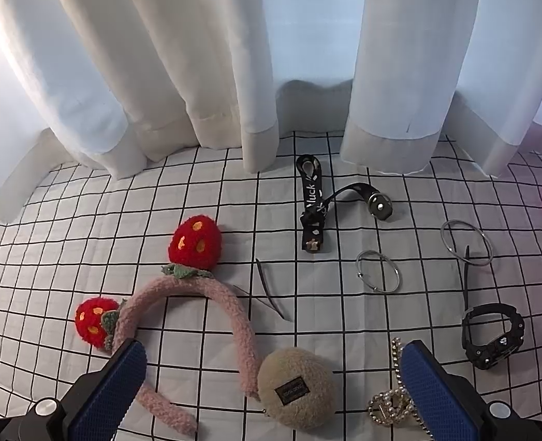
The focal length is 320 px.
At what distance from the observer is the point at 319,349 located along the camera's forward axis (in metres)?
0.282

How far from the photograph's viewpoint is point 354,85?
12.26 inches

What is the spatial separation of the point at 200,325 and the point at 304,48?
1.076ft

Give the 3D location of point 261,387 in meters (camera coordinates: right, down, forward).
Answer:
(-0.009, 0.138, 0.239)

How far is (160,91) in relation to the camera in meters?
0.347

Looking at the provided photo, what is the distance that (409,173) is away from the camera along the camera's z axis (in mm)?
385

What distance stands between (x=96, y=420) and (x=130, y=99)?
36.1 cm

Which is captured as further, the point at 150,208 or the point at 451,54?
the point at 150,208

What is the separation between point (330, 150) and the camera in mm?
420

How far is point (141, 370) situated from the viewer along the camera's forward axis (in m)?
0.100

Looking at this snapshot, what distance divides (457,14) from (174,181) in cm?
38.7

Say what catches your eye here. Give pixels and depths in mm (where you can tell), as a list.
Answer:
- thin dark hairpin [267,290]: 321 mm
- desk [14,237]: 413 mm
- larger silver hoop [466,241]
- pink fuzzy headband [222,304]: 295 mm
- black strap [315,208]: 342 mm
- small silver ring [378,270]

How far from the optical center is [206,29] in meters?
0.284

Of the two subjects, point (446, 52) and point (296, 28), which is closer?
point (446, 52)

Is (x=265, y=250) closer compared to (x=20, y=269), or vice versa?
(x=265, y=250)

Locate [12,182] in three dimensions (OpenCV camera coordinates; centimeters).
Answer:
(-44.0, -7.9, 40.9)

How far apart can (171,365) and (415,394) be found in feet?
0.870

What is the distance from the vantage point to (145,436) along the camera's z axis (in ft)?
0.803
